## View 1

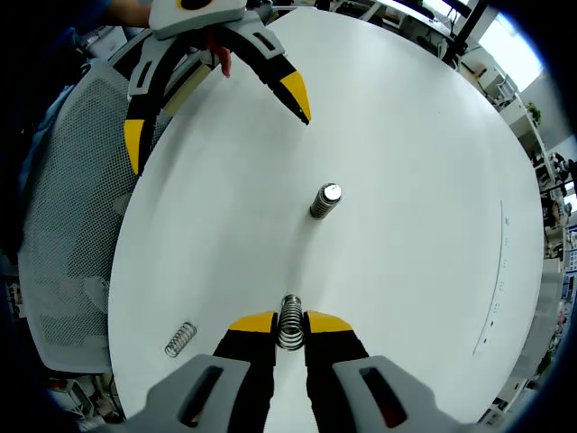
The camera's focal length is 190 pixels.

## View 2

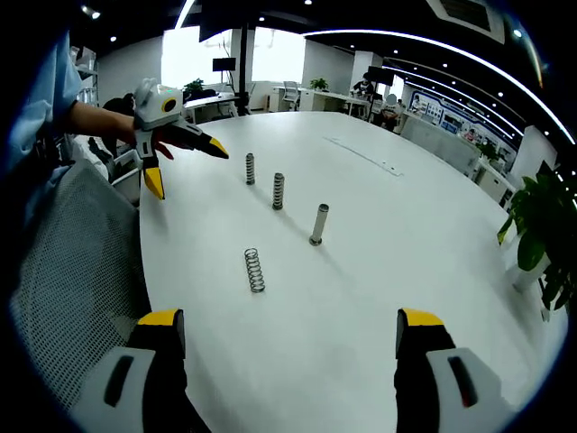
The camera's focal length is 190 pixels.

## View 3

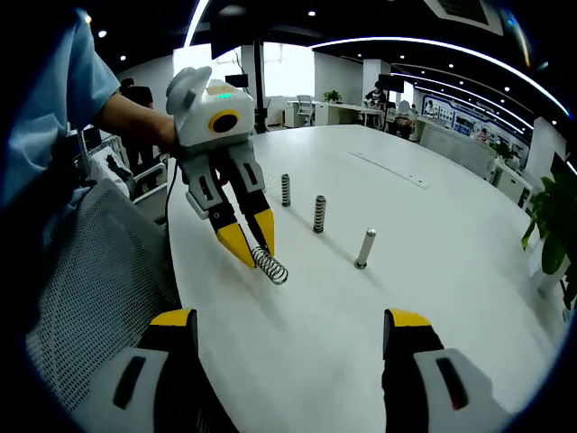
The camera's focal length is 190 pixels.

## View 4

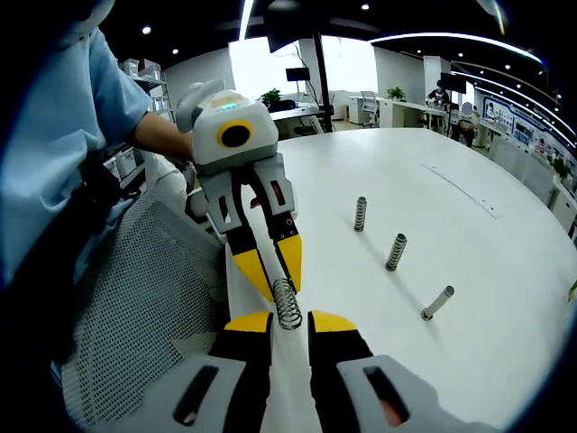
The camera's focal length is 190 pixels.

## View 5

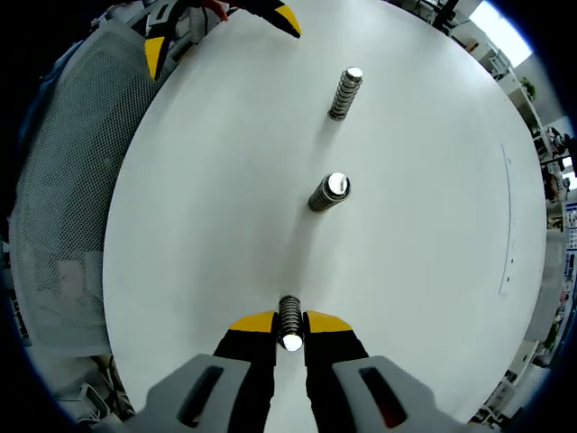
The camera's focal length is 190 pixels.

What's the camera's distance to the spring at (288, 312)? ~112 mm
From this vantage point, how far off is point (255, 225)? ~147 mm
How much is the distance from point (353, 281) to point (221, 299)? ~111 mm
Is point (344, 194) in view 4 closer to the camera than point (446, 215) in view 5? no
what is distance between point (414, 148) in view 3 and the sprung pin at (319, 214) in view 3 ~845 mm
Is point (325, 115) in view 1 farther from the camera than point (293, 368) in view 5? yes
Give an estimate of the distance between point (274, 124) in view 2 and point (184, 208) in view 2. ~572 mm
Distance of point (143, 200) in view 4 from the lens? ~199 mm
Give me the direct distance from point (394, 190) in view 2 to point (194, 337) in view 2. ~444 mm
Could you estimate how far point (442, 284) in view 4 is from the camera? ~189 mm
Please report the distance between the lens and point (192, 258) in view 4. ~258 mm
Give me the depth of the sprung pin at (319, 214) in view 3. ~268 mm
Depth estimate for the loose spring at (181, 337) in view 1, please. ~141 mm
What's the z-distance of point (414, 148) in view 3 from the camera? ~763 mm
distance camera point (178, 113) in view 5 ~150 mm
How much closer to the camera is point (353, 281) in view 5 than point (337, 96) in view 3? 3299 mm
